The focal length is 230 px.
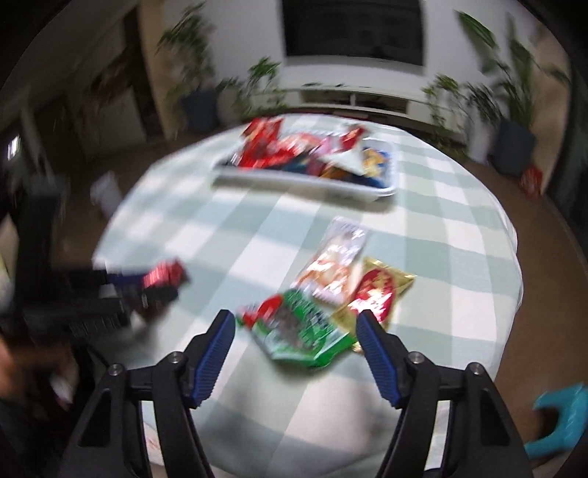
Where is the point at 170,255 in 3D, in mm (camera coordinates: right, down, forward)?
(-149, 2, 242)

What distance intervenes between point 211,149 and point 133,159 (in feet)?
9.146

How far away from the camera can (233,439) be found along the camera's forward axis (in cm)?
11.5

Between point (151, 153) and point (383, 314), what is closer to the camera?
point (383, 314)

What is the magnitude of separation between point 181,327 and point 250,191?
0.213 meters

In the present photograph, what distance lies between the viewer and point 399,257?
0.212 meters

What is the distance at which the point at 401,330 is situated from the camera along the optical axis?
0.162m

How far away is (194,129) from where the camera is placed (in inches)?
88.41

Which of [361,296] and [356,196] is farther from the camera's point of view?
[356,196]

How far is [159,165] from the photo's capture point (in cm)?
45.2

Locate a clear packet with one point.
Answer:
[336,264]

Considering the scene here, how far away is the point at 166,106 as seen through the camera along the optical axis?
7.288 ft

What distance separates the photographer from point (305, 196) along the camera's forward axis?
0.295 m

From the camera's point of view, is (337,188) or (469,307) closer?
(469,307)

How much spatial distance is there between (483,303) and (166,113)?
3.486 metres

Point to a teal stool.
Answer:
(562, 418)

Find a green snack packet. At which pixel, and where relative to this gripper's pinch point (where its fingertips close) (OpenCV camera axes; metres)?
(299,333), offset (0.002, 0.021, 0.028)

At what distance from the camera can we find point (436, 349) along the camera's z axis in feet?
0.474

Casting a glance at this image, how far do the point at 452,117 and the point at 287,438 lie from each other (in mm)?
2329

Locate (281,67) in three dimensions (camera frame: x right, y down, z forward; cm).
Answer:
(-14.6, -208.2, 187.4)
